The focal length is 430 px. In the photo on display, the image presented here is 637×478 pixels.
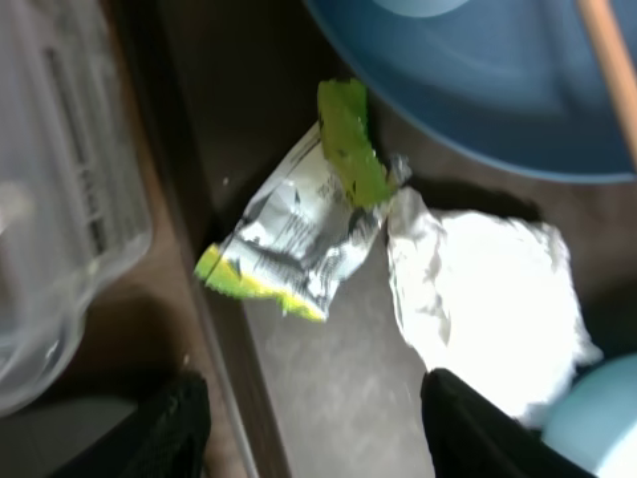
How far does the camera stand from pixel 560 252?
0.165 metres

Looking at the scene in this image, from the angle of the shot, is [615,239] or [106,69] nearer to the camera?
[106,69]

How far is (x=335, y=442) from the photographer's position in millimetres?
194

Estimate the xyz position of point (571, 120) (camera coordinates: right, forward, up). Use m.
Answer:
(0.097, 0.167, 0.046)

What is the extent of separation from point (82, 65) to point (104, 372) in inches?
4.89

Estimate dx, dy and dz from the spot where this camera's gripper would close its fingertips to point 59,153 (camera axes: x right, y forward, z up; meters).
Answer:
(-0.057, 0.002, 0.053)

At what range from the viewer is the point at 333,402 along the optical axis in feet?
0.625

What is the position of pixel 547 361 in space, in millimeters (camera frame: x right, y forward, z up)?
(90, 171, -49)

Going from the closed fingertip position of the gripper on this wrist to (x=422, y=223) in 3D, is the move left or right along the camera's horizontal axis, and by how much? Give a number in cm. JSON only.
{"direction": "right", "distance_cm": 3.9}

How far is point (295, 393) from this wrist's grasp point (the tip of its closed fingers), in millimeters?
100

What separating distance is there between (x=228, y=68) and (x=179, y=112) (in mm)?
26

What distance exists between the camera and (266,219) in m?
0.161

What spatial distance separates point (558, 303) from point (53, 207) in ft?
0.536

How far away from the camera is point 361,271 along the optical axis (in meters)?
0.182

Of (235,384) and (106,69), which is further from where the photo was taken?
(235,384)

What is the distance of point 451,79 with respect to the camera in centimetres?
16.9

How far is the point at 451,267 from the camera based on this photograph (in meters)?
0.158

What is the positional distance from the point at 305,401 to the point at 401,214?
0.094 meters

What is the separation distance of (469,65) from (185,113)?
0.372ft

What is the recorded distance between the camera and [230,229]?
0.176 meters

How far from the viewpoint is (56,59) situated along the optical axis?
0.110 m

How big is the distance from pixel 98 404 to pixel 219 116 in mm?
123

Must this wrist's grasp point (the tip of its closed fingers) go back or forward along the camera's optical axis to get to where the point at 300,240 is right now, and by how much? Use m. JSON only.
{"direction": "forward", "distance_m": 0.067}

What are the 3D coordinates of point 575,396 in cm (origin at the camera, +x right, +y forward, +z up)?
(10.8, 18.2, -6.6)
